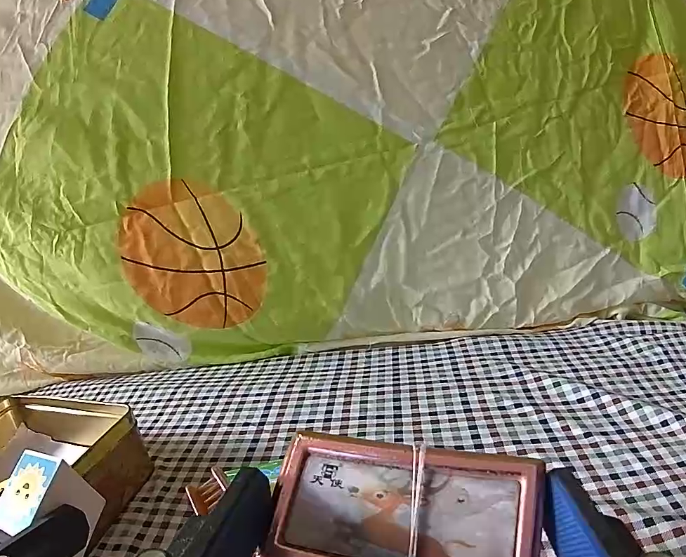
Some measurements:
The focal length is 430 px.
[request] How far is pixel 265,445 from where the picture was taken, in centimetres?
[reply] 29.9 centimetres
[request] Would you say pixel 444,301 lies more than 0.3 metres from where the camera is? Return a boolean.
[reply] true
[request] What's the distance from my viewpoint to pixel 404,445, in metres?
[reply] 0.109 metres
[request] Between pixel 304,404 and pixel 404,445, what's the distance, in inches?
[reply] 10.1 inches
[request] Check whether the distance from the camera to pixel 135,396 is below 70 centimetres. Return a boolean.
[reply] true
